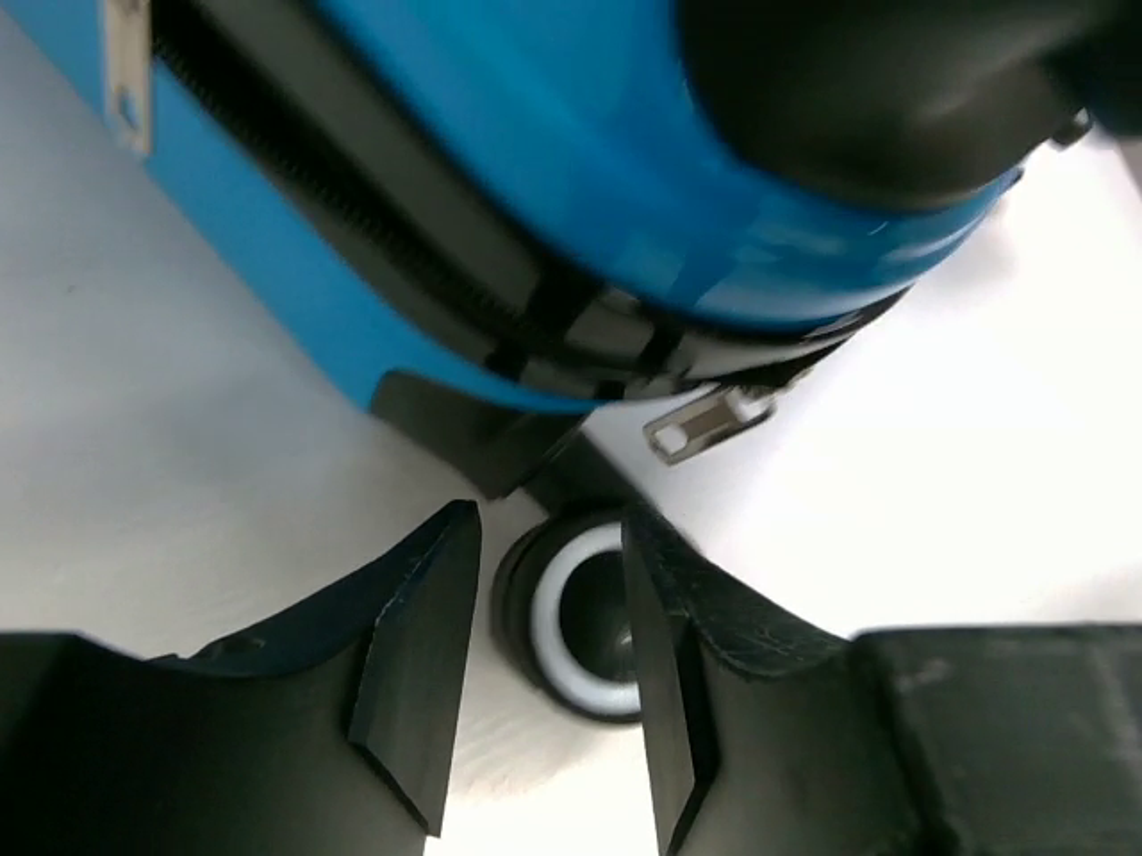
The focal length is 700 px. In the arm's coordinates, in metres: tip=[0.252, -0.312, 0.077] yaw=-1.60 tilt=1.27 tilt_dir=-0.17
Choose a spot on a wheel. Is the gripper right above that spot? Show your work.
Wheel: at (561, 625)
Where the gripper would land: (462, 565)
Offset right in the picture ≈ 0.023 m
Offset up in the picture ≈ -0.018 m
Picture right, in the arm's axes = (cos(yaw), sin(yaw)) = (cos(-1.60), sin(-1.60)) = (-0.029, -1.000)
Picture up, in the arm's axes = (-sin(yaw), cos(yaw)) = (1.000, -0.029)
Move = offset right · picture right + offset up · picture up = 0.023 · (-0.029, -1.000) + (-0.018) · (1.000, -0.029) = (-0.019, -0.022) m
New position = tip + move = (0.252, -0.312) + (-0.019, -0.022) = (0.233, -0.334) m
Distance to move = √((-0.019)² + (-0.022)²) = 0.029 m
Lined up (within 0.02 m)? 0.029 ≥ 0.02, so no
